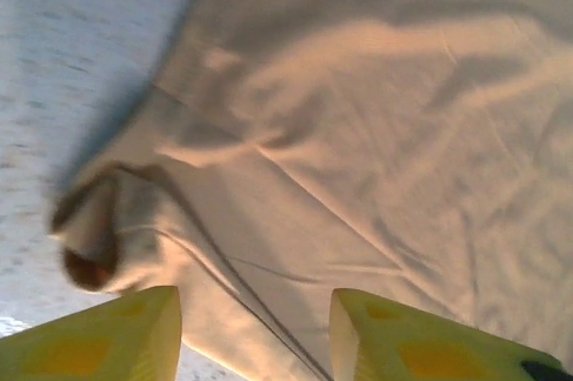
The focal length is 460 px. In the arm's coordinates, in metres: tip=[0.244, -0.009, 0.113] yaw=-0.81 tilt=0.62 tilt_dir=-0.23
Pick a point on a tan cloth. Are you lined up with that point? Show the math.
Tan cloth: at (382, 109)
Spot straight below the gripper: (135, 207)
Offset right in the image ≈ 0.136 m
Offset up in the image ≈ 0.030 m
Image right, in the arm's axes = (cos(yaw), sin(yaw)) = (cos(-0.81), sin(-0.81)) = (0.689, -0.724)
Image up, in the arm's axes = (-sin(yaw), cos(yaw)) = (0.724, 0.689)
Move = offset right × image right + offset up × image up = 0.136 × (0.689, -0.724) + 0.030 × (0.724, 0.689) = (0.115, -0.078) m
Target = tip + move = (0.244, -0.009) + (0.115, -0.078) = (0.359, -0.087) m
Length of the move = √(0.115² + (-0.078)²) = 0.139 m
Lined up (within 0.02 m)? 0.139 ≥ 0.02, so no
